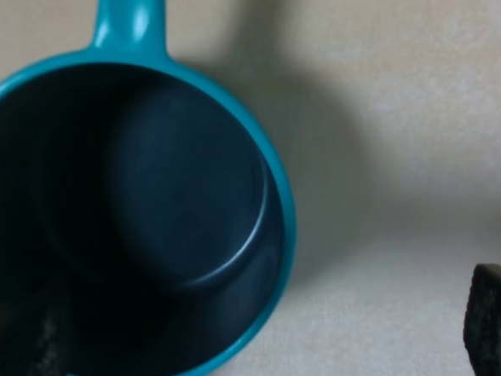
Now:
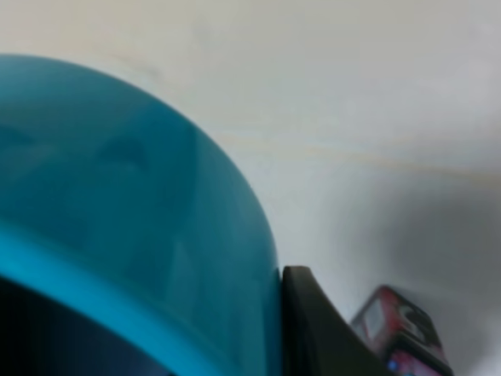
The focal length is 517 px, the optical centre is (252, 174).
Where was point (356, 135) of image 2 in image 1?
out of view
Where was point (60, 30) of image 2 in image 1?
out of view
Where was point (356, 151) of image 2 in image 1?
out of view
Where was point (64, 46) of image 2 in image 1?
out of view
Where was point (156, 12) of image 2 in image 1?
out of view
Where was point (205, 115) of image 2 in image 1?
out of view
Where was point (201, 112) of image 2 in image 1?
out of view
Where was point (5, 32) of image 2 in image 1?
out of view
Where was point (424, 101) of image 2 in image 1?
out of view
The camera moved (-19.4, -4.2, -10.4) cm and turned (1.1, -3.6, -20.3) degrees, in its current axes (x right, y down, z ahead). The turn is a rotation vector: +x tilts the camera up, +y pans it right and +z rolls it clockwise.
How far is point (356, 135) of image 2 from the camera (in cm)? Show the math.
Same point in image 1: out of view, so can't triangulate
Estimated depth ≈ 33.6 cm
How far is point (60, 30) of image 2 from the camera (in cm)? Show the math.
Same point in image 1: out of view, so can't triangulate
Estimated depth ≈ 35.1 cm
